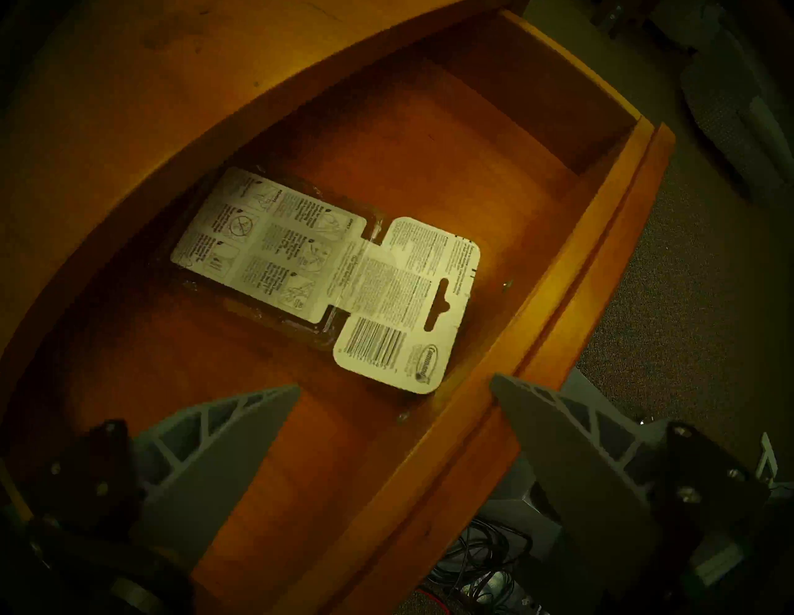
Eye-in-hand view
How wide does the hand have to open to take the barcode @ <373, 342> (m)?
0.027m wide.

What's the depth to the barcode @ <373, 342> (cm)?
The depth is 15.8cm.

